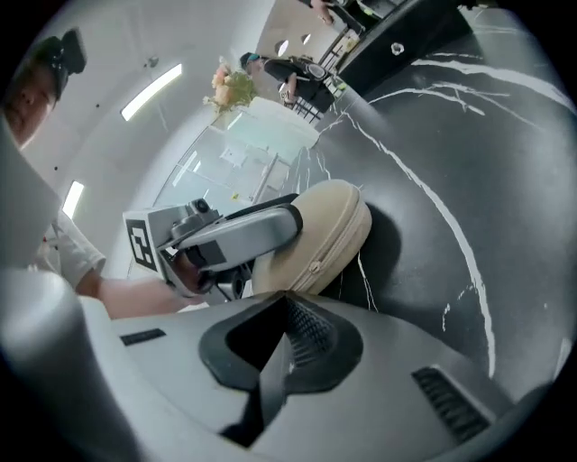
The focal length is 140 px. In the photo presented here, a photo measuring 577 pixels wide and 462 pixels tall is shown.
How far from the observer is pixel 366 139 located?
5.78 inches

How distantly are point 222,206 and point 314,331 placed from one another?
2611mm

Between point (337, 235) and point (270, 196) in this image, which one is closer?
point (337, 235)

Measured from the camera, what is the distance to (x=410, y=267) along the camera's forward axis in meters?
0.063

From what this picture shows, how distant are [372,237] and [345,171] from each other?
108 millimetres

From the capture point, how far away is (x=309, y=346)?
0.219 feet

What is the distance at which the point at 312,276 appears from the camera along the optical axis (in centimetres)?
9.1

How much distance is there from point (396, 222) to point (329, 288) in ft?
0.261

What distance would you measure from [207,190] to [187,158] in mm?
841

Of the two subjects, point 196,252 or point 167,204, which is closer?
point 196,252

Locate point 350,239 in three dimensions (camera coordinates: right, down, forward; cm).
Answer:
(4.3, 0.9, 8.8)

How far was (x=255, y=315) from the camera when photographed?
6.6 cm

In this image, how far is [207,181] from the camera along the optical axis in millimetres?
2280

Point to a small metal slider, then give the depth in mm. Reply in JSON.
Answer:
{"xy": [315, 267], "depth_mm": 90}

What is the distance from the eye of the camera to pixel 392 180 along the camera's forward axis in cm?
9.6

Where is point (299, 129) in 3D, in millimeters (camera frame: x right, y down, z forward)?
(33, -261, 322)

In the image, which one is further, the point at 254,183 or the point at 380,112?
the point at 254,183

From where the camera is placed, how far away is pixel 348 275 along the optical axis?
10.4 centimetres
